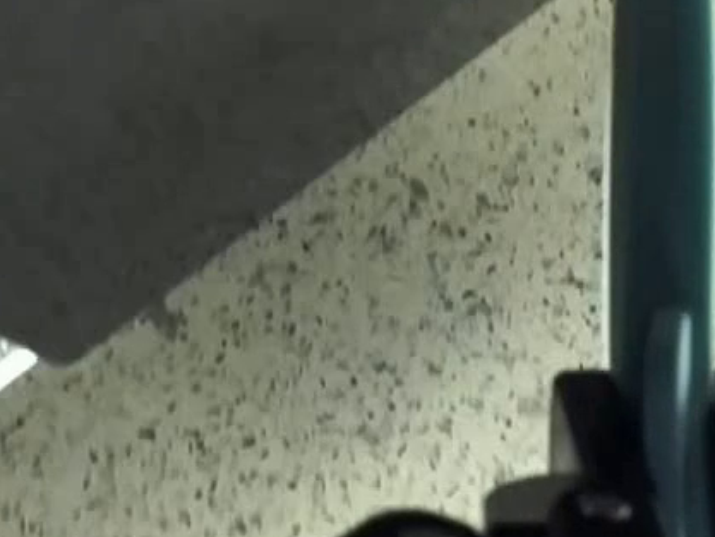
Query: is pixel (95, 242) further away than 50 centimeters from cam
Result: No
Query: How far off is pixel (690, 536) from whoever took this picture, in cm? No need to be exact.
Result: 14 centimeters
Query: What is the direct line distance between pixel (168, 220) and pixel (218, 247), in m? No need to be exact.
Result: 0.06 meters
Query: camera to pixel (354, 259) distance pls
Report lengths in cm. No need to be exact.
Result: 40 centimeters
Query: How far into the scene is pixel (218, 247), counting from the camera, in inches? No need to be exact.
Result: 15 inches
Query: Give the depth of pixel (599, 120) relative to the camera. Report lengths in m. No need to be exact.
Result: 0.42 meters
